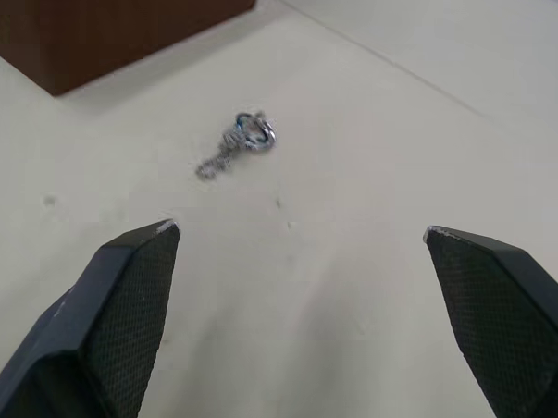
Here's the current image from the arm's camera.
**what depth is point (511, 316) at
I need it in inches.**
2.6 in

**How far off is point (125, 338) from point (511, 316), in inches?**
2.8 in

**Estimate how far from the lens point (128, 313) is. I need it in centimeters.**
6.7 cm

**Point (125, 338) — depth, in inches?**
2.6 in

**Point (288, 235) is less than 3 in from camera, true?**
no

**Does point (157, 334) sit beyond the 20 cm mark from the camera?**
no

